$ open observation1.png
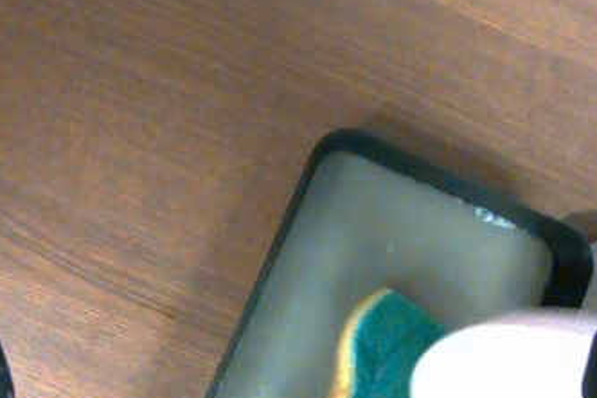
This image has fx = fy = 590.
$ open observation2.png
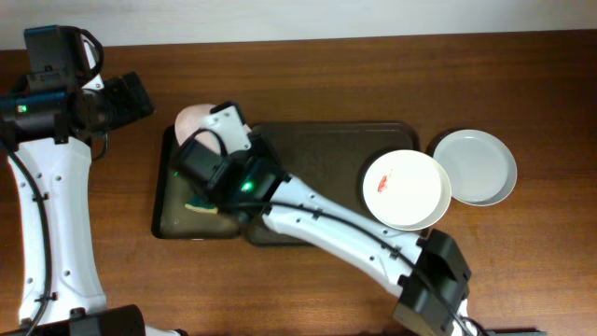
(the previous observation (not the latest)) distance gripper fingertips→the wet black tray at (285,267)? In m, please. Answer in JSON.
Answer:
{"answer_m": 0.285}
